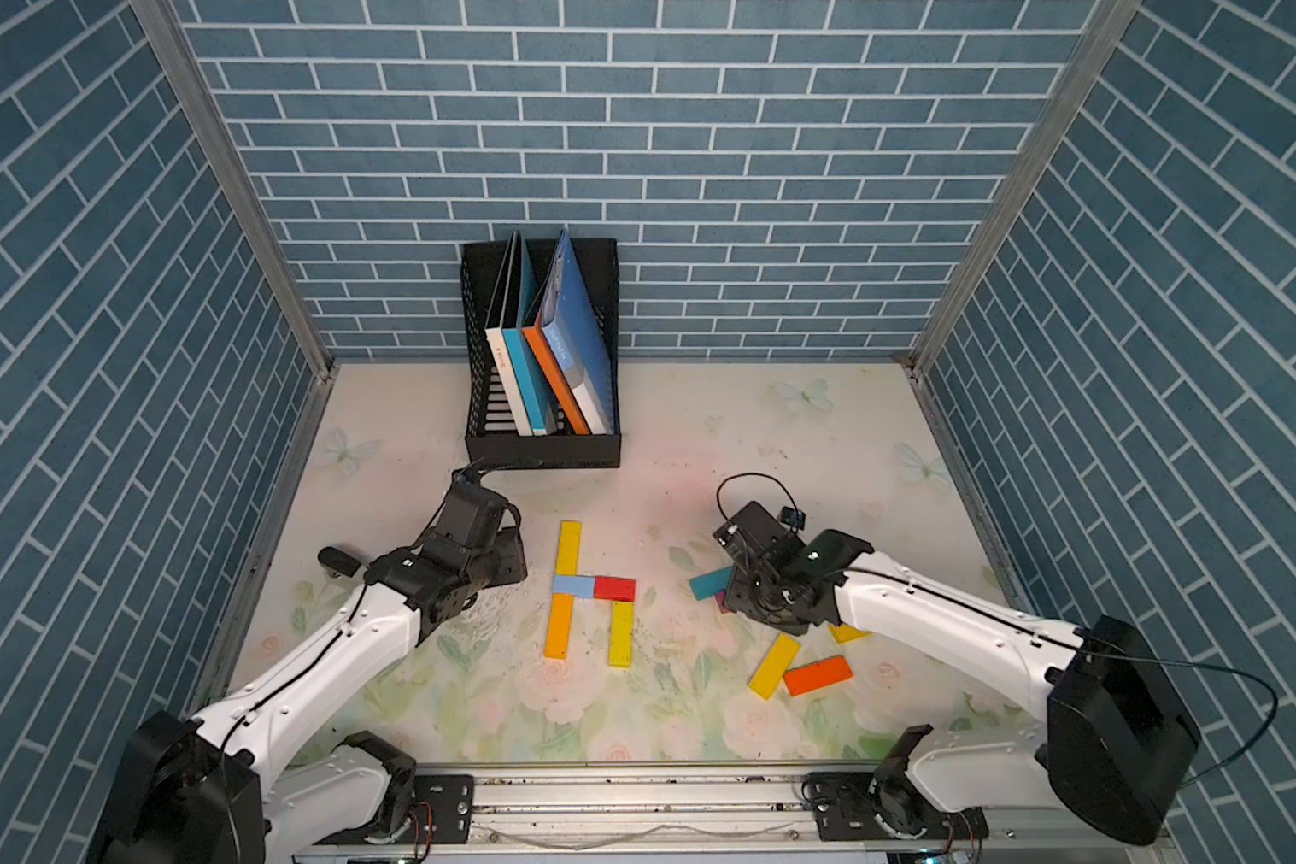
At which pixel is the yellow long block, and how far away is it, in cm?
(566, 562), 95.9 cm
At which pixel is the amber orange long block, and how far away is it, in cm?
(560, 628), 89.7 cm
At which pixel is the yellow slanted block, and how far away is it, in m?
(765, 681), 0.852 m
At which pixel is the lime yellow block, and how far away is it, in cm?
(624, 614), 90.7 cm
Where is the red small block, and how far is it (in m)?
(607, 588), 0.937 m
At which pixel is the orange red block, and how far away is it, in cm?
(800, 679), 86.0 cm
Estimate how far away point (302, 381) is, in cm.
121.9
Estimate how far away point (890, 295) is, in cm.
115.6
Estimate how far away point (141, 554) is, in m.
0.778
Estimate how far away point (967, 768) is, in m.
0.572
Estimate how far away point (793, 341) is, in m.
1.248
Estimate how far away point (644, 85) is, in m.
0.872
